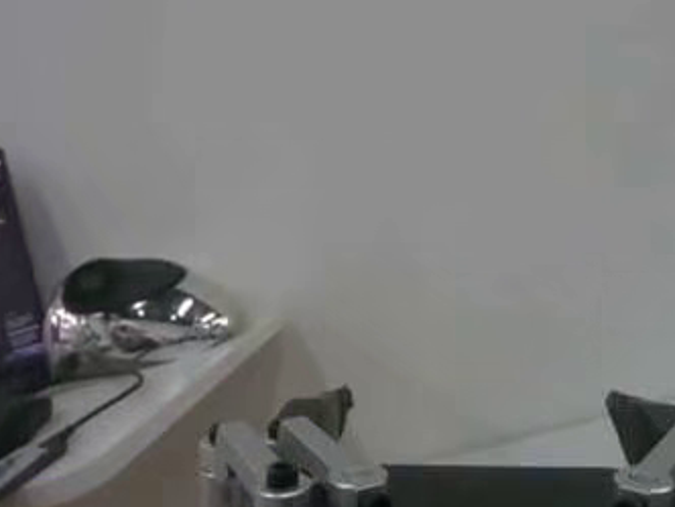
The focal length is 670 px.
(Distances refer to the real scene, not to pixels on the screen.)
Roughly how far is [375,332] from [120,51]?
404mm

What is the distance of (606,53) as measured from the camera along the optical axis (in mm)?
613

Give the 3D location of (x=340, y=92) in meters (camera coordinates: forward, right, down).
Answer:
(0.697, 0.005, -0.165)

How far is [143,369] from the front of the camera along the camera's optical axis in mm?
682

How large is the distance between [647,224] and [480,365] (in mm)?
230

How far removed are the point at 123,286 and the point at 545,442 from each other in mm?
468

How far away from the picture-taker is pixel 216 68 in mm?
730

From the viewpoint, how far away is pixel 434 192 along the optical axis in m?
0.69

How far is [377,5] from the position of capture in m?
0.67

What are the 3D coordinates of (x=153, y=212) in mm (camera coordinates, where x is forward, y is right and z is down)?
(782, -197, -45)

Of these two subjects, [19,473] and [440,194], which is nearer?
[19,473]

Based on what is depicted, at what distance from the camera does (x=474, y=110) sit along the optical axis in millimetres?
661

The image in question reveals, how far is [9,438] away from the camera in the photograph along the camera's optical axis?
54.3 centimetres

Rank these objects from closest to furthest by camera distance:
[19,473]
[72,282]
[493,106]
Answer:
1. [19,473]
2. [493,106]
3. [72,282]

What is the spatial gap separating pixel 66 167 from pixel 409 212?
38.9 cm

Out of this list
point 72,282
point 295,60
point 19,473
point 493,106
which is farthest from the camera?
point 72,282

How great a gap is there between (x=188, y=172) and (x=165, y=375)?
23.7 centimetres

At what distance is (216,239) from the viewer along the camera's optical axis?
767mm

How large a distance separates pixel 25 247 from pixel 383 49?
0.46 metres

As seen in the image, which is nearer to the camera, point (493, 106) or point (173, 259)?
point (493, 106)

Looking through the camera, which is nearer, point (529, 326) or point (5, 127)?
point (529, 326)

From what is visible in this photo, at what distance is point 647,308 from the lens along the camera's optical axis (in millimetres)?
647

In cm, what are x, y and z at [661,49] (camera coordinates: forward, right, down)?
(59.7, 31.1, -19.6)
